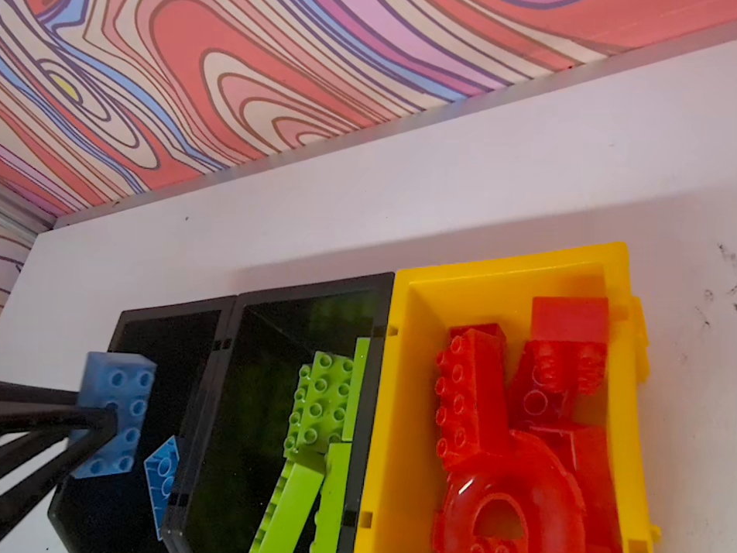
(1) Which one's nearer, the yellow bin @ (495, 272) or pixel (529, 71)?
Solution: The yellow bin @ (495, 272).
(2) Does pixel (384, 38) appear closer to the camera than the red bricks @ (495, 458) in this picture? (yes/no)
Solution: No.
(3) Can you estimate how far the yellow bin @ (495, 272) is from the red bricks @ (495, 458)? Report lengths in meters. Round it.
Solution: 0.09 meters.
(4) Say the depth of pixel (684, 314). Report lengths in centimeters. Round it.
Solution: 28 centimeters.
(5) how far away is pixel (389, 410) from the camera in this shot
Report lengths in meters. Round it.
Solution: 0.25 meters.
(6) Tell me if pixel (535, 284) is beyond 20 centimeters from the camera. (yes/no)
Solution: Yes.
